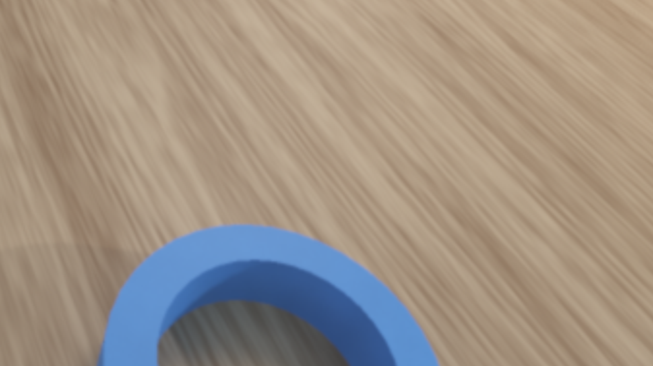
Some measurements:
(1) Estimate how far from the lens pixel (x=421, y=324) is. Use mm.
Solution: 271 mm
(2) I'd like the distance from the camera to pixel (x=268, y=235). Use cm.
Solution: 24.0 cm
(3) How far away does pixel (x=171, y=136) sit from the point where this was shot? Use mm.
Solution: 292 mm
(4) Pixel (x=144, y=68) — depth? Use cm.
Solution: 31.7 cm
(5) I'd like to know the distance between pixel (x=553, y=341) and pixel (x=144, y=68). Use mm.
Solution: 211 mm
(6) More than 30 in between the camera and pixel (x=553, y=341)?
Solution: no
